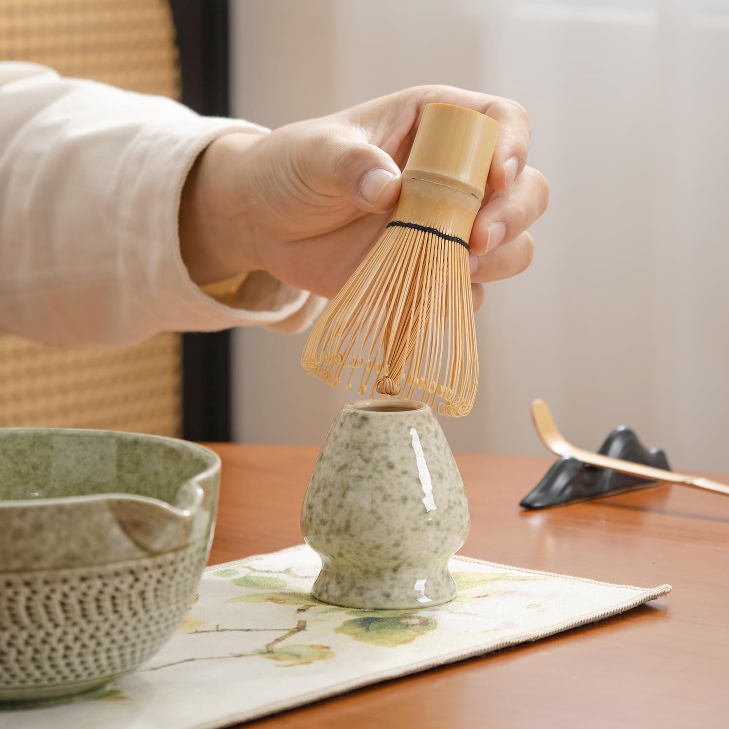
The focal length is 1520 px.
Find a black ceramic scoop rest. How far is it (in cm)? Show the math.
Pixel: (592, 477)
Edges: (520, 504), (659, 448)
Size in pixels = √((659 − 520)² + (504 − 448)²) = 150 px
Actual size ≈ 6.7 cm
Depth = focal length × actual size ÷ size in pixels = 1520 × 6.7 ÷ 150 = 67.9 cm
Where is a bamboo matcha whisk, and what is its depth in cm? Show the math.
Pixel: (415, 278)
Edges: (383, 394), (466, 110)
Size in pixels = √((466 − 383)² + (394 − 110)²) = 296 px
Actual size ≈ 10.5 cm
Depth = focal length × actual size ÷ size in pixels = 1520 × 10.5 ÷ 296 = 53.9 cm
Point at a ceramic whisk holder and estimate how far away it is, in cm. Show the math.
Pixel: (386, 507)
Edges: (384, 608), (387, 399)
Size in pixels = √((387 − 384)² + (608 − 399)²) = 209 px
Actual size ≈ 7.1 cm
Depth = focal length × actual size ÷ size in pixels = 1520 × 7.1 ÷ 209 = 51.6 cm
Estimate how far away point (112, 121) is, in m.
0.787
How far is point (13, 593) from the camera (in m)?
0.413
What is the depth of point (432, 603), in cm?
51.5
